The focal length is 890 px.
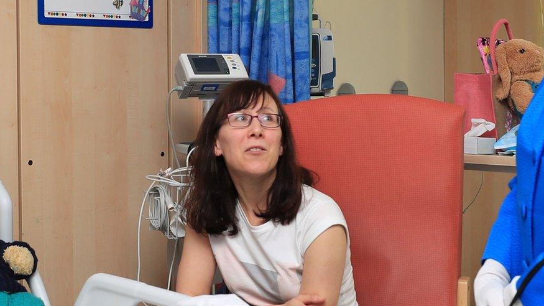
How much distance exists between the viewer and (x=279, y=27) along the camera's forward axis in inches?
113

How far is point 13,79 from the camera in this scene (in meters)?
2.57

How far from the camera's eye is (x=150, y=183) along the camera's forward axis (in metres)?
2.94

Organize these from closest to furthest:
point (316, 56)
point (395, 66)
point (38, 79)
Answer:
1. point (38, 79)
2. point (316, 56)
3. point (395, 66)

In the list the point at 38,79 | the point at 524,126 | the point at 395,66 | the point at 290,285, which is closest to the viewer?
the point at 524,126

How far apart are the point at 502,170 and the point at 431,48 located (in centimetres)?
211

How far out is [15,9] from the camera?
8.37 feet

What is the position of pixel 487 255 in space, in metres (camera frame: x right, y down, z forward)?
(0.39, 0.19, 1.68)

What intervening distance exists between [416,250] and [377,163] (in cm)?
23

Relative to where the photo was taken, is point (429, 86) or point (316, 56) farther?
point (429, 86)

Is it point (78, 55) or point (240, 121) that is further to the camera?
point (78, 55)

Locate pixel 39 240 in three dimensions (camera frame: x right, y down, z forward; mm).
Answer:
(-705, 265, 2653)

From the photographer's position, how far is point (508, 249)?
1.65 metres

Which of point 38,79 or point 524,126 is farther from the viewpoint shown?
point 38,79

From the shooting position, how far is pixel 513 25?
4.72 meters

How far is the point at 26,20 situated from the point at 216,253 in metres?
0.98

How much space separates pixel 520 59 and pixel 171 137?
122 cm

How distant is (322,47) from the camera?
3.31 metres

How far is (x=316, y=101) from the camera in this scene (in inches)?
94.3

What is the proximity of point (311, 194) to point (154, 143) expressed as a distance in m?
0.99

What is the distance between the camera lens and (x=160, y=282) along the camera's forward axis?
3.03 meters

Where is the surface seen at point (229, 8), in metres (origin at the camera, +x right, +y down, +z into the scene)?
(-0.15, -0.49, 3.01)

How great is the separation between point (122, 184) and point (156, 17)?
22.5 inches
